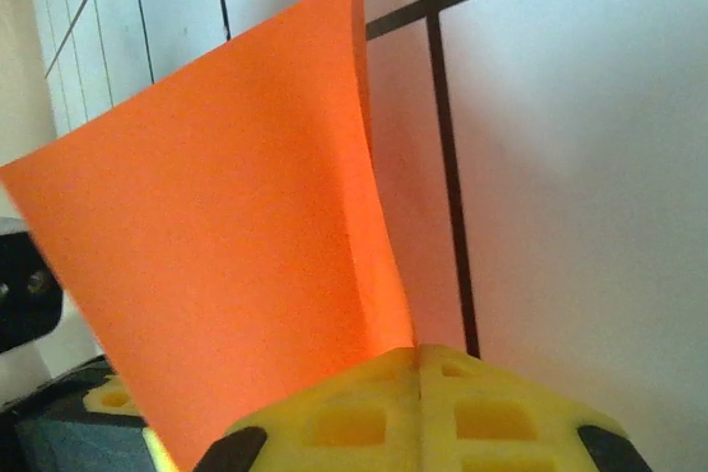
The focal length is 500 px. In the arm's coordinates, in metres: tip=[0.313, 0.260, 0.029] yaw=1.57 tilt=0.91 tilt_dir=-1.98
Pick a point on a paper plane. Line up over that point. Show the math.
Paper plane: at (231, 236)
Where the gripper would land: (480, 345)
Offset right in the picture ≈ -0.054 m
Offset up in the picture ≈ 0.019 m
Picture right, in the arm's axes = (cos(yaw), sin(yaw)) = (cos(1.57), sin(1.57)) = (0.001, 1.000)
Picture up, in the arm's axes = (-sin(yaw), cos(yaw)) = (-1.000, 0.001)
Move = offset right × picture right + offset up × picture up = -0.054 × (0.001, 1.000) + 0.019 × (-1.000, 0.001) = (-0.019, -0.054) m
Goal = tip + move = (0.313, 0.260) + (-0.019, -0.054) = (0.294, 0.206) m
Distance to move = √((-0.019)² + (-0.054)²) = 0.057 m
Lined up to begin with (within 0.02 m)? 0.057 ≥ 0.02, so no
